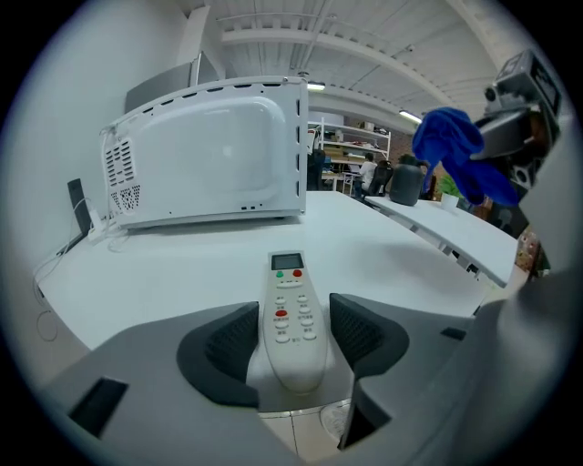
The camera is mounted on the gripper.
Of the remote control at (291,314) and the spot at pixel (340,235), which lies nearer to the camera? The remote control at (291,314)
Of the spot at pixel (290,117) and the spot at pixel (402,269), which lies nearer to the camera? The spot at pixel (402,269)
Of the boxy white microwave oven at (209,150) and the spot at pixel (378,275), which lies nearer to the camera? The spot at pixel (378,275)
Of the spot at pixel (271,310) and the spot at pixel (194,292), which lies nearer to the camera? The spot at pixel (271,310)
